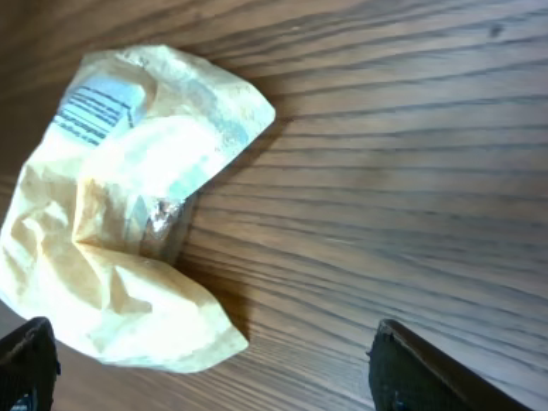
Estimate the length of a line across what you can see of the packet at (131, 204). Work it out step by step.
True size ≈ 15.2 cm
Endpoints: (112, 364), (150, 46)
Size in pixels = √((150 - 112)² + (364 - 46)²) = 320 px
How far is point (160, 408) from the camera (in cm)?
28.6
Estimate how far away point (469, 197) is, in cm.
16.8
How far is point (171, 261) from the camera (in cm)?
25.4
